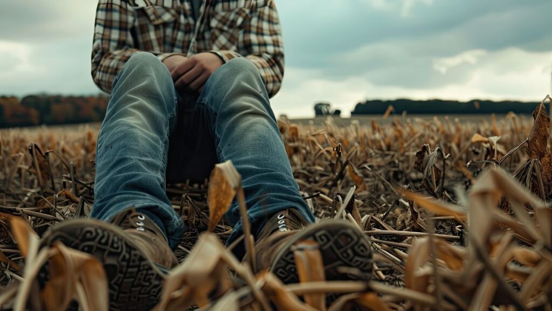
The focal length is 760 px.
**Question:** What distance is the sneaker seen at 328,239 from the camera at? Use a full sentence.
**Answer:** The camera sees the sneaker seen at 328,239 at a depth of 1.18 m.

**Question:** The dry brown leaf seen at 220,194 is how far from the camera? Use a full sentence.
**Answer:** As far as I can tell, the dry brown leaf seen at 220,194 is 1.22 m from the camera.

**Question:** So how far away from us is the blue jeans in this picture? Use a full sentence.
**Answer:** The estimated depth of the blue jeans from the camera is 1.73 m.

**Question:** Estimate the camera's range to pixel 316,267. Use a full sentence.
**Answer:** Measured from the camera, pixel 316,267 is 1.15 m away.

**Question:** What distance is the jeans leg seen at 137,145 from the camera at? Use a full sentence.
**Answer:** The jeans leg seen at 137,145 appears at a camera distance of 1.54 m.

